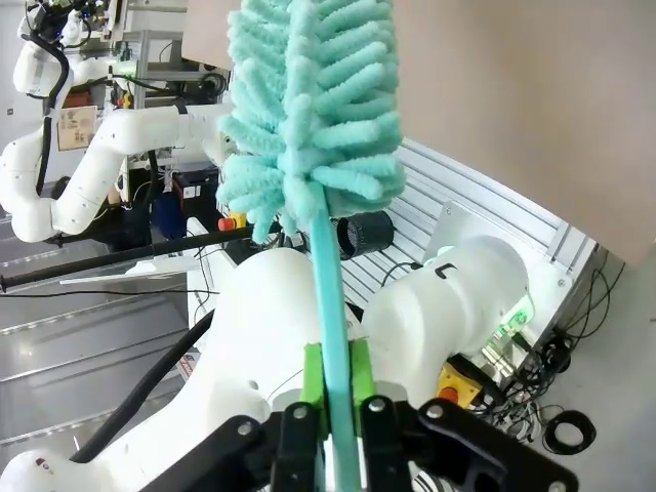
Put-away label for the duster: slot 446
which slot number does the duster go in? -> The duster goes in slot 446.
If I'm looking through this camera, how far away is pixel 345,445? Roughly is fine. -> about 113 mm
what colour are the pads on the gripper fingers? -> Bright green
What is the direct line distance between pixel 267,192 and the fluffy teal duster at 308,112? Roughly is fine. -> about 31 mm
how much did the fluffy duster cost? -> Can't tell from the photo
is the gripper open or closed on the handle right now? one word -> Closed
What depth would a depth sensor at the camera report for the fluffy teal duster at 308,112? Roughly is fine. -> about 114 mm
So how far away from us is pixel 437,83 in this picture? Roughly is fine. -> about 404 mm
